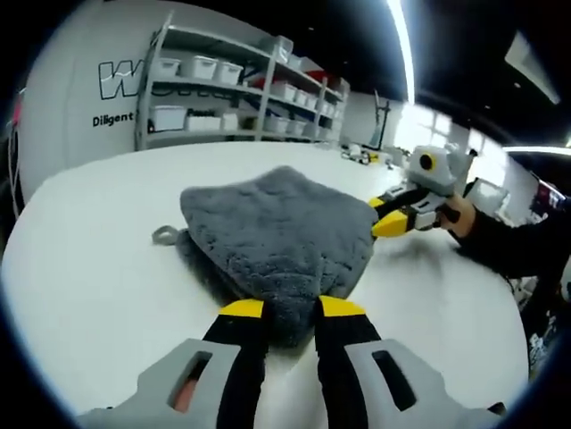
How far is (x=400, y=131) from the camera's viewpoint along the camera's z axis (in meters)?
4.679

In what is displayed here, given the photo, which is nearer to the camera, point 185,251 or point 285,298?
point 285,298

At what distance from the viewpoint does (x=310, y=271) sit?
0.120 metres

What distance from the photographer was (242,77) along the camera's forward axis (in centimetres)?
224.2

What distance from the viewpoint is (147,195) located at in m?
0.258

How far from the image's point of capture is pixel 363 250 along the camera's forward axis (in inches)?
6.71

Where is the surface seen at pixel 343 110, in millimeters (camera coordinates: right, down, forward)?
(1530, -2904, 4584)

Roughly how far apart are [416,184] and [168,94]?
101.31 inches

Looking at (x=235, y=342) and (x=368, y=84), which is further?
(x=368, y=84)

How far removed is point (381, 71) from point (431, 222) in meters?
5.092

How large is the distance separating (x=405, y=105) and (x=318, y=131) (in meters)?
3.352

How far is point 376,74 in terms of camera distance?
11.623ft

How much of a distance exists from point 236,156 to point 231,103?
2463mm

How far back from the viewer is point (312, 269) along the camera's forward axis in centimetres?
12.2

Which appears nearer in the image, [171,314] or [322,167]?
[171,314]

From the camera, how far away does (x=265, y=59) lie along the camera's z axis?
1.905 metres

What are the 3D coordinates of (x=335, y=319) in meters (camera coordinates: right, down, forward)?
(0.022, 0.050, 0.079)

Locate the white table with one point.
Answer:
(98, 268)
